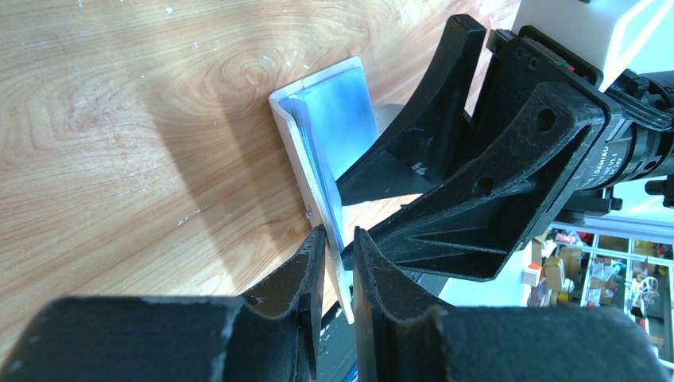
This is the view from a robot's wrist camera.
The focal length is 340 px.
Say how much deeper the point at x=598, y=251 sits than the point at x=12, y=200. A rough figure will do. Reply in plain English. The point at x=598, y=251 is farther by 416 centimeters.
Say how much deeper the point at x=621, y=278 sits than the point at x=452, y=212. A rough figure will do. Reply in plain English. The point at x=621, y=278 is farther by 393 centimeters.
Say how much deeper the point at x=578, y=290 sits than the point at x=249, y=326. A rough figure will do. Reply in plain English. The point at x=578, y=290 is farther by 419 centimeters.
How far do you reckon the point at x=598, y=251 is from the point at x=578, y=290? A rough figure will do. Reply in plain English. Straight line: 55 centimeters.
Find the depth of the point at x=476, y=155. A rough figure will do. Reply in plain English. It's roughly 18 centimeters from the lens.
